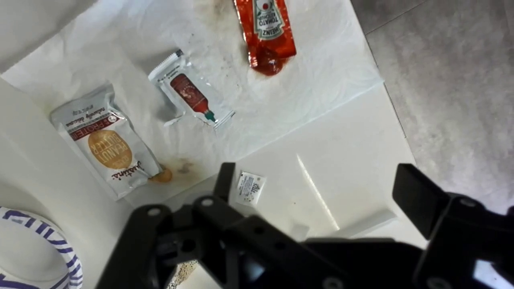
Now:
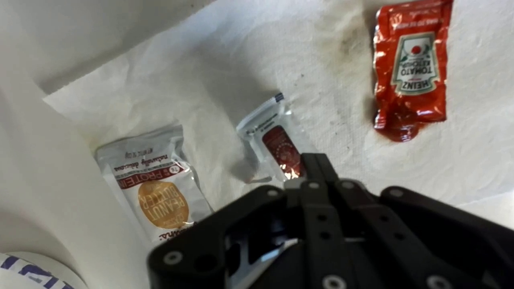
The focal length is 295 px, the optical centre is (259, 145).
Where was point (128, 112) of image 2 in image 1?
[69, 79]
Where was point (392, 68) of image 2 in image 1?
[252, 21]
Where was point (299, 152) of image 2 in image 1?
[202, 92]
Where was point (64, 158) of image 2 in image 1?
[26, 125]
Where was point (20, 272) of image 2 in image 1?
[3, 216]
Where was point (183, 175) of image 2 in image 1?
[120, 123]
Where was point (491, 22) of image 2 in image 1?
out of view
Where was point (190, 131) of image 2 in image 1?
[120, 88]
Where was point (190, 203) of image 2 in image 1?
[131, 146]
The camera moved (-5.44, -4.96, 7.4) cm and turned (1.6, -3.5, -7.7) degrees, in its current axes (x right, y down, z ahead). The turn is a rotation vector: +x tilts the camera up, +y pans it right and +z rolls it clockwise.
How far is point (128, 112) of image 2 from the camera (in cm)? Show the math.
Same point in image 1: (69, 79)
Lens distortion: small
With the camera's turn undone = (69, 79) rotated by (-1.6, 3.5, 7.7) degrees = (104, 67)
Shift in y = 67 − 112 = -45 px
Pixels from centre = 67 − 145 = -78 px
Depth = (focal length × move down − pixels from centre × move ahead) / shift = (295 × (-4.96) − (-78) × 7.4) / (-45) = (-1463.2 − (-577.2)) / (-45) = -886 / (-45) = 19.7 cm
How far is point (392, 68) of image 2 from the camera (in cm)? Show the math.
Same point in image 1: (252, 21)
Lens distortion: small
With the camera's turn undone = (252, 21) rotated by (-1.6, 3.5, 7.7) degrees = (286, 32)
Shift in x = 286 − 392 = -106 px
Pixels from centre = 286 − 259 = 27 px
Depth = (focal length × move right − pixels from centre × move ahead) / shift = (295 × (-5.44) − 27 × 7.4) / (-106) = (-1604.8 − 199.8) / (-106) = -1804.6 / (-106) = 17.0 cm
